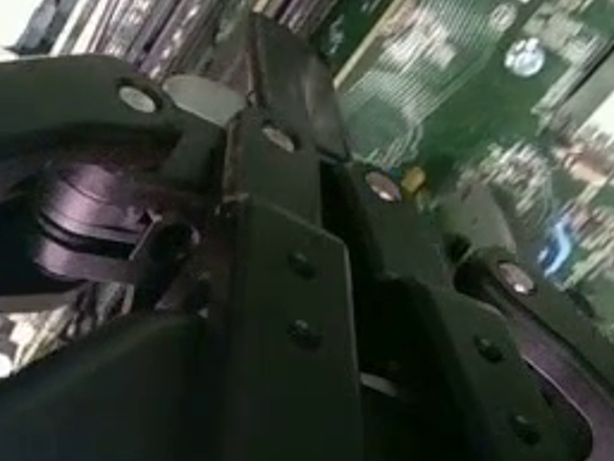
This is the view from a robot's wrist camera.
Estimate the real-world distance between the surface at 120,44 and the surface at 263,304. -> 5.3 in
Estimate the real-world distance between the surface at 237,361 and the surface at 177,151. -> 1.9 in
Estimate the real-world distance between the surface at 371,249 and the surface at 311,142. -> 0.9 in
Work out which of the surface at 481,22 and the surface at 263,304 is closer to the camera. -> The surface at 263,304
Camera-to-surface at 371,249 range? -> 4.7 in
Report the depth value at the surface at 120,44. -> 8.2 in
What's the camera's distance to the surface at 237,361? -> 3.2 in
